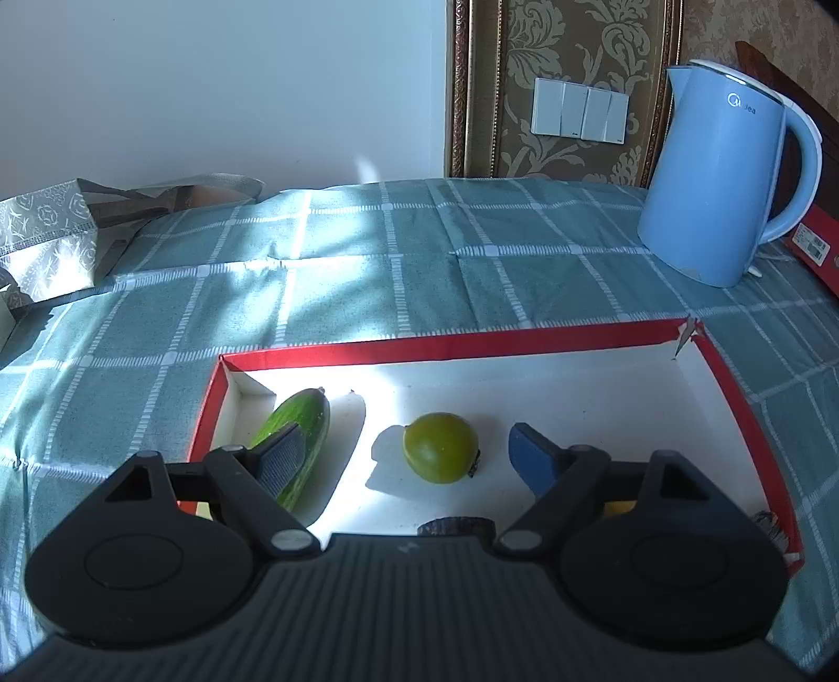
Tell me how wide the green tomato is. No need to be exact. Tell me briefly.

I'd estimate 0.03m.

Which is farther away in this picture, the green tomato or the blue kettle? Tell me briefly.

Looks like the blue kettle.

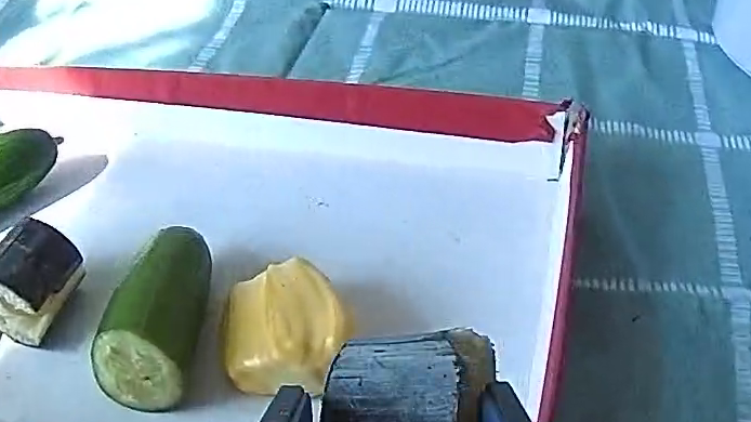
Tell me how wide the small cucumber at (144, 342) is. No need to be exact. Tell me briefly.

I'd estimate 0.03m.

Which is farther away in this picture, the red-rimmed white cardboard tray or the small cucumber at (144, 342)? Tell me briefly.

Looks like the red-rimmed white cardboard tray.

